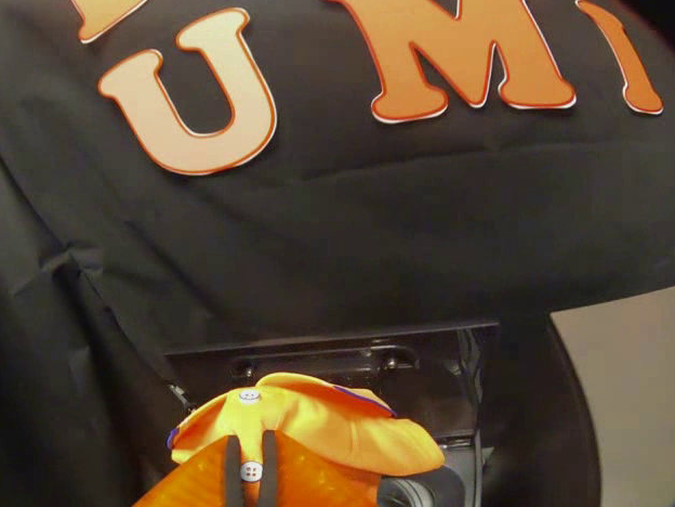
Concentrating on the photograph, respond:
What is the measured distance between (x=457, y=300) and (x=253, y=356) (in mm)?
489

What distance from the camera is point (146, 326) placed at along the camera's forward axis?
0.755 metres

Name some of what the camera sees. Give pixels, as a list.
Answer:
- orange garment (317, 423)

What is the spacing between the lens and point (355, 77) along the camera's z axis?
501 millimetres

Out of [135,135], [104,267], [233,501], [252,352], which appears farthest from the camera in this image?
[104,267]

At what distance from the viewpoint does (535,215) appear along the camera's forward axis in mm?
593

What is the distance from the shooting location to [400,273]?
0.695 m

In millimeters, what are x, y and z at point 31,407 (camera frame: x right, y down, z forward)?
(-630, 366, 469)

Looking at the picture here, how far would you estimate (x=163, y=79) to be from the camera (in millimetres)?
514

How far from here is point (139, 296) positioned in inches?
29.21

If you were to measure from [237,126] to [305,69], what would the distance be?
6.50 inches

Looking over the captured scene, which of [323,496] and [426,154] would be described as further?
[426,154]

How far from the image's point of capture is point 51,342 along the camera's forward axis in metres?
0.550

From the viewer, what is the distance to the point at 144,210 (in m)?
0.679

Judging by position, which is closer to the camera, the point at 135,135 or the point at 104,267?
the point at 135,135

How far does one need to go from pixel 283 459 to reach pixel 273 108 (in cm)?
57.3

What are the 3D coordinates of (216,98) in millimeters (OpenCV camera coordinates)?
(-187, -316, 536)

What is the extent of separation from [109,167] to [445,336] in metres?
0.716
